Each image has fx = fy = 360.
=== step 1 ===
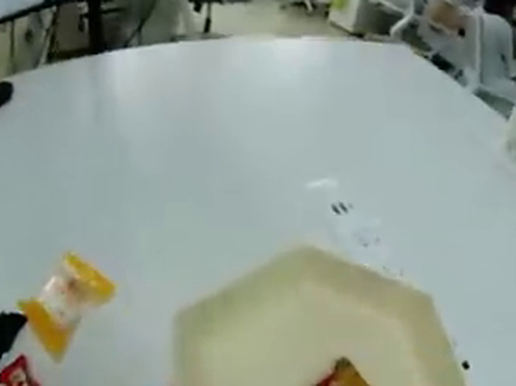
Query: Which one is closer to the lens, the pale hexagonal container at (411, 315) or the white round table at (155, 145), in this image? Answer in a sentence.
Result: Looking at the pale hexagonal container at (411, 315) and the white round table at (155, 145), what sits nearer the lens is the pale hexagonal container.
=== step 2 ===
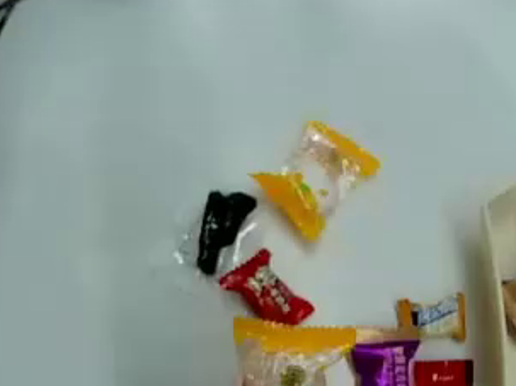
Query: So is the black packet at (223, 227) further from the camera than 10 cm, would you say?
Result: yes
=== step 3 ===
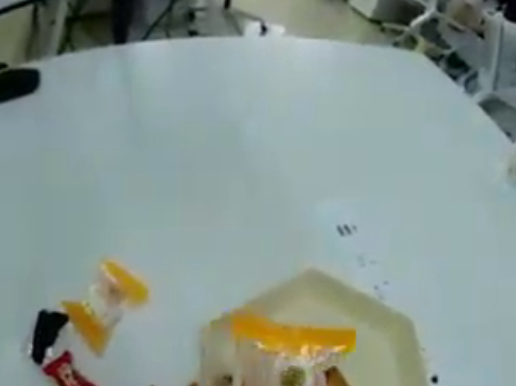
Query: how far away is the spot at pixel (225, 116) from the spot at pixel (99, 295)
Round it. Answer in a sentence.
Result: The spot at pixel (225, 116) lies at a distance from the spot at pixel (99, 295) of about 31 cm.
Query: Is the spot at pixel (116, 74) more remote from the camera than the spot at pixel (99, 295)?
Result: yes
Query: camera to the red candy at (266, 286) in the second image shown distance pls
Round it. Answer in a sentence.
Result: The range from the camera to the red candy at (266, 286) in the second image shown is 18 cm.
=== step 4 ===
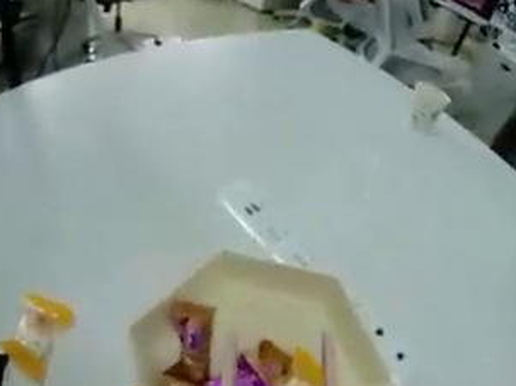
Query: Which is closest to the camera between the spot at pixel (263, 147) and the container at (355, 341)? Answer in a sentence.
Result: Comparing how far the spot at pixel (263, 147) and the container at (355, 341) are from the camera, the nearer is the container at (355, 341).
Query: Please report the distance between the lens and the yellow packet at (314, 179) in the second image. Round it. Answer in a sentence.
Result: As far as I can tell, the yellow packet at (314, 179) in the second image is 20 cm from the camera.
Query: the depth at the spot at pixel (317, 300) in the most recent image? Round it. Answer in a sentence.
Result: Along the camera's viewing axis, the spot at pixel (317, 300) in the most recent image is 33 cm out.
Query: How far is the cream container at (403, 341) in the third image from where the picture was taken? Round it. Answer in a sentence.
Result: The distance between the camera and the cream container at (403, 341) in the third image comes out to 30 cm.
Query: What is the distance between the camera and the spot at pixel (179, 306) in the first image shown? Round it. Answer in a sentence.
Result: The spot at pixel (179, 306) in the first image shown appears at a camera distance of 26 cm.
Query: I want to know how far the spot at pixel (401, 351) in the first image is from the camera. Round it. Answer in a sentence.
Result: Seen from the camera, the spot at pixel (401, 351) in the first image lies at a depth of 24 cm.
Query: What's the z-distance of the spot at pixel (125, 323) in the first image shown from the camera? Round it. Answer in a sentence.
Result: As far as I can tell, the spot at pixel (125, 323) in the first image shown is 24 cm from the camera.
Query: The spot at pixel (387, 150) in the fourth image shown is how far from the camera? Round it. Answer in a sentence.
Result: The spot at pixel (387, 150) in the fourth image shown sits 57 cm from the camera.
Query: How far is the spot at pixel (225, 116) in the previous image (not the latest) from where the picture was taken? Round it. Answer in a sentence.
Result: The depth of the spot at pixel (225, 116) in the previous image (not the latest) is 51 cm.
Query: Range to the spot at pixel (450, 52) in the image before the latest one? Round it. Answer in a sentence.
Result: The estimated depth of the spot at pixel (450, 52) in the image before the latest one from the camera is 196 cm.
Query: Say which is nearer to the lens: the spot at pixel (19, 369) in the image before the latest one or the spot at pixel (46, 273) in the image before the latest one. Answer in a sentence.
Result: Between the spot at pixel (19, 369) in the image before the latest one and the spot at pixel (46, 273) in the image before the latest one, the one closer to the camera is the spot at pixel (19, 369) in the image before the latest one.
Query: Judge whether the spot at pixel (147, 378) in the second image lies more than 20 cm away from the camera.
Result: no
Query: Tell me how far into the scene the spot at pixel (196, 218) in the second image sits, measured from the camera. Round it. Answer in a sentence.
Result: Looking through the camera, the spot at pixel (196, 218) in the second image is about 21 cm away.
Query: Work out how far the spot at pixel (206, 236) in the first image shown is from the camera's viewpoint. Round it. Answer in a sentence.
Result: The camera depth at the spot at pixel (206, 236) in the first image shown is 31 cm.
